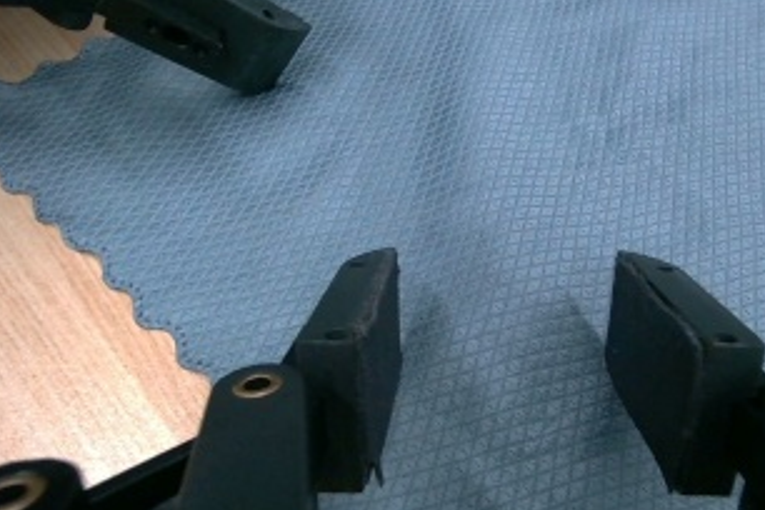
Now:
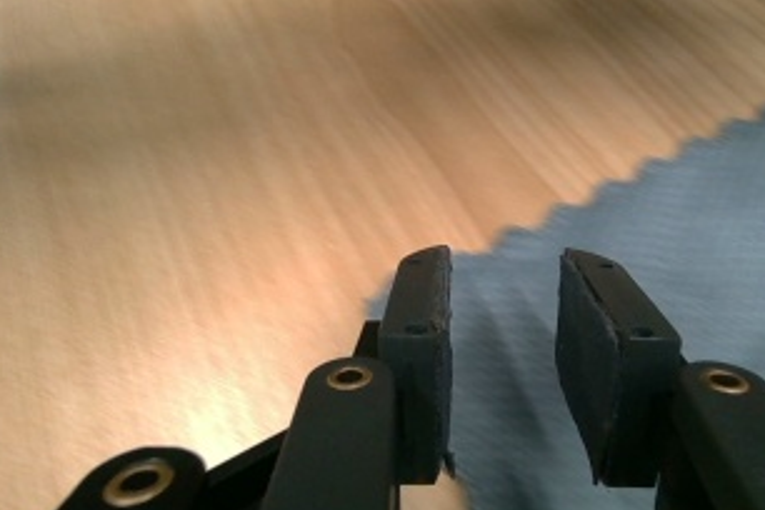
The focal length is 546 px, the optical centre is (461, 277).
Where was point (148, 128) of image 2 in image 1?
out of view
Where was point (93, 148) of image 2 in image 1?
out of view
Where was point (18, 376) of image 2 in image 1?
out of view
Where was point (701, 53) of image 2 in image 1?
out of view
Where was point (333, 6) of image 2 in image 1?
out of view
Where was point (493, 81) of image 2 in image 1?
out of view
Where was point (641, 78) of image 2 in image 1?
out of view
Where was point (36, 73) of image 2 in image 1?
out of view
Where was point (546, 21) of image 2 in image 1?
out of view
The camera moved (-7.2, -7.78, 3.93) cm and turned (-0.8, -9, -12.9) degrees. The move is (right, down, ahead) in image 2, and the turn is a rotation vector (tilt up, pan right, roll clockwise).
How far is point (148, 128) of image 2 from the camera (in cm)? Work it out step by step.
Match in image 1: out of view, so can't triangulate
Depth ≈ 14.7 cm
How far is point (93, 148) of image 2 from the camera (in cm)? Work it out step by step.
Match in image 1: out of view, so can't triangulate
Depth ≈ 14.4 cm
